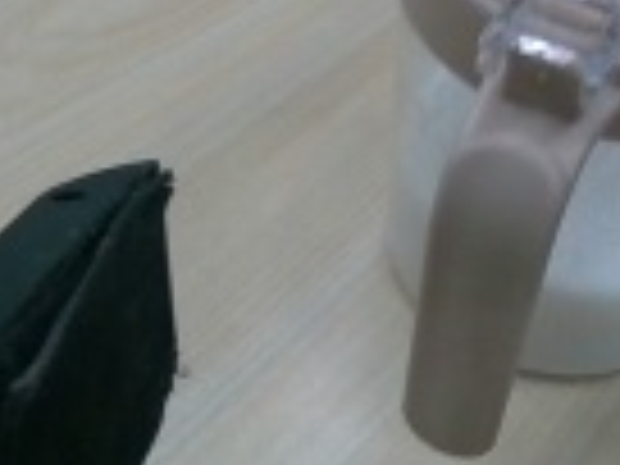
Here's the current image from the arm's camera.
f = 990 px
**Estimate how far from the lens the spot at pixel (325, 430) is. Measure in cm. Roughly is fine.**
The spot at pixel (325, 430) is at a depth of 20 cm.

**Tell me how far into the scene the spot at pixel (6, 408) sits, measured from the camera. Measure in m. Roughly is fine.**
The distance from the camera to the spot at pixel (6, 408) is 0.07 m.

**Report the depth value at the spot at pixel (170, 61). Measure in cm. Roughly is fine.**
In this image, the depth of the spot at pixel (170, 61) is roughly 27 cm.

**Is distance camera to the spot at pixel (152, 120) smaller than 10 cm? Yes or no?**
no

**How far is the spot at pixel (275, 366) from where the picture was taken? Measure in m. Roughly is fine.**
The z-distance from the camera to the spot at pixel (275, 366) is 0.21 m.

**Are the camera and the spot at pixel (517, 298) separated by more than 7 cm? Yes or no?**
yes

